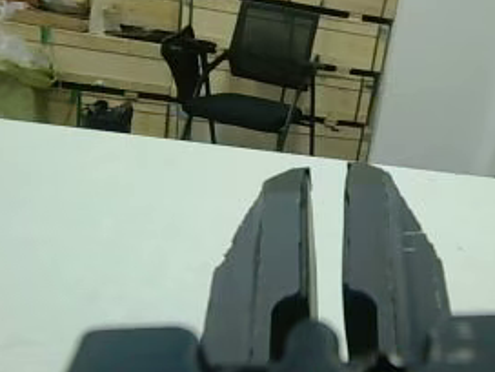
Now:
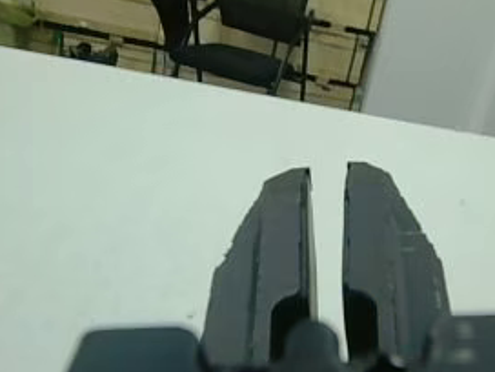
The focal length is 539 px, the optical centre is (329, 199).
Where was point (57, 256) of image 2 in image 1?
[84, 321]
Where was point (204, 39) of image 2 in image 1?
[215, 89]
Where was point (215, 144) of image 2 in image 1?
[225, 203]
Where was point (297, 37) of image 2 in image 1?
[304, 82]
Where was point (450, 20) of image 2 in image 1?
[452, 57]
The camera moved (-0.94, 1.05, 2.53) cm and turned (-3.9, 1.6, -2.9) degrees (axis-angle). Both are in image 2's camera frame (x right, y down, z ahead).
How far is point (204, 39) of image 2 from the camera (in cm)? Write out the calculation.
Same point in image 1: (215, 89)
Lens distortion: small
Without the rotation = (215, 89) rotated by (3.9, -1.6, 2.9) degrees = (204, 43)
Shift in y = 43 − 39 = 4 px, too small to triangulate
Estimated depth ≈ 242.8 cm
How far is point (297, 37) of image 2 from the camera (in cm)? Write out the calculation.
Same point in image 1: (304, 82)
Lens distortion: small
Without the rotation = (304, 82) rotated by (3.9, -1.6, 2.9) degrees = (295, 41)
Shift in y = 41 − 37 = 4 px, too small to triangulate
Estimated depth ≈ 225.2 cm
